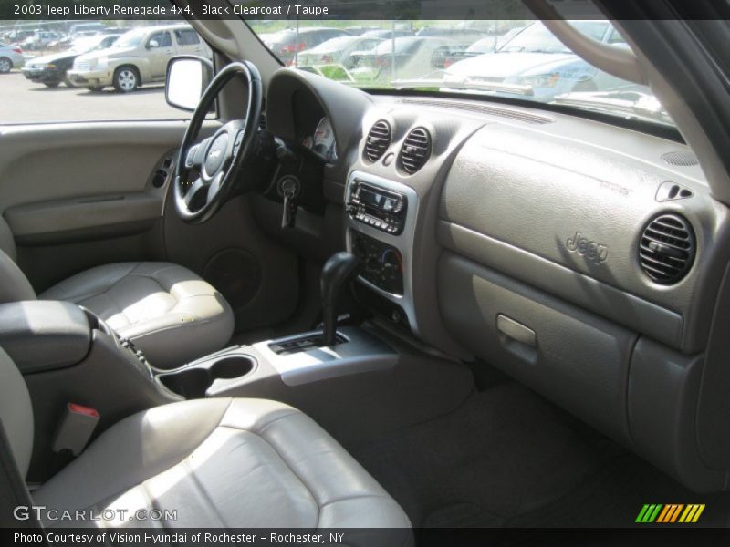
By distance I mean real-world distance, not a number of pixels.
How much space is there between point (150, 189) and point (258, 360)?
1.22 m

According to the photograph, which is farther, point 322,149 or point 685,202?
point 322,149

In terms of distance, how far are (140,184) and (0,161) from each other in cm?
51

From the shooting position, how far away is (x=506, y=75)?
2207mm

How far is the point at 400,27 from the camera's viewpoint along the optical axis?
2430mm

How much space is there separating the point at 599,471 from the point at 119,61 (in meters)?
2.40

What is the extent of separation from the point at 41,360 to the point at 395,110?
122 centimetres

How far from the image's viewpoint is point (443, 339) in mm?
2133

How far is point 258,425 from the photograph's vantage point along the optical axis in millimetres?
1554

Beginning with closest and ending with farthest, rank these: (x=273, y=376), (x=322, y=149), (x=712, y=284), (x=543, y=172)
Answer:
(x=712, y=284) < (x=543, y=172) < (x=273, y=376) < (x=322, y=149)

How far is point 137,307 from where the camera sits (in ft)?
7.89

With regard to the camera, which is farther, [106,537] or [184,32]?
[184,32]

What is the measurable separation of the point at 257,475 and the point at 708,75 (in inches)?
40.6

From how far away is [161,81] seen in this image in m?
3.12

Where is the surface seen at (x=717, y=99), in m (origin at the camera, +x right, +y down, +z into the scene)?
(0.53, -0.26, 1.12)

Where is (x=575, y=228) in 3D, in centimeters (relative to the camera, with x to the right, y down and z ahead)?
(44, -9, 154)

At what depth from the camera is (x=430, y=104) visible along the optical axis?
242 centimetres

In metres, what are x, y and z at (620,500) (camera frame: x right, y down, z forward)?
(0.70, 0.62, 2.04)

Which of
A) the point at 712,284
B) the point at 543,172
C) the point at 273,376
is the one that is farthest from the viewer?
the point at 273,376

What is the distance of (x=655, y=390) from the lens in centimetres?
142

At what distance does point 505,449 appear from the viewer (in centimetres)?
220

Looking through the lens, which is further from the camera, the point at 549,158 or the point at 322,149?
the point at 322,149

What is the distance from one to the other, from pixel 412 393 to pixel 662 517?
2.45ft
